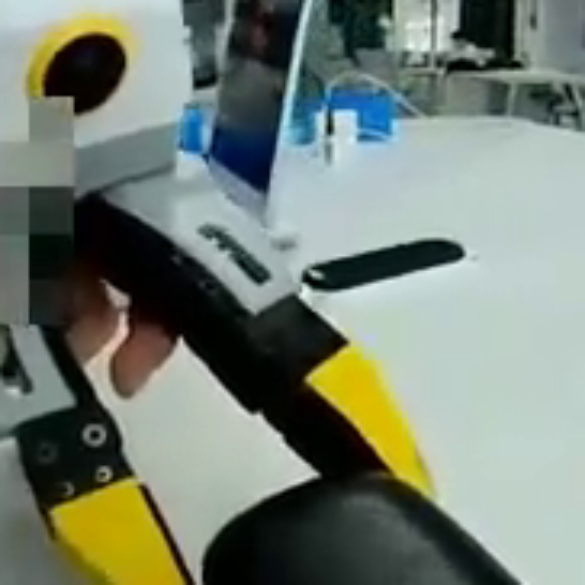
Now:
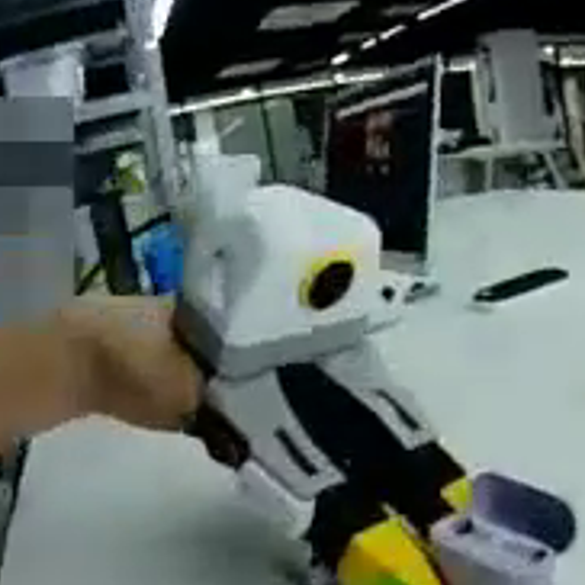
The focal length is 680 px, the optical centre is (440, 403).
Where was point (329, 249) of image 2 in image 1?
moved
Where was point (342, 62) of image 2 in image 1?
out of view
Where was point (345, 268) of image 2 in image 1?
moved
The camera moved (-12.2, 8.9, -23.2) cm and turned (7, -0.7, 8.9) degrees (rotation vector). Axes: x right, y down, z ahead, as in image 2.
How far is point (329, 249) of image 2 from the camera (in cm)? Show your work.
In image 1: it moved, so can't triangulate
Estimated depth ≈ 25.0 cm
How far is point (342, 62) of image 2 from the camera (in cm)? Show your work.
In image 1: out of view, so can't triangulate
Estimated depth ≈ 576.7 cm
